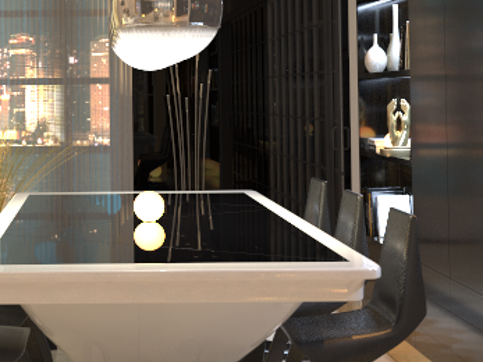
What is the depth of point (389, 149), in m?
7.15
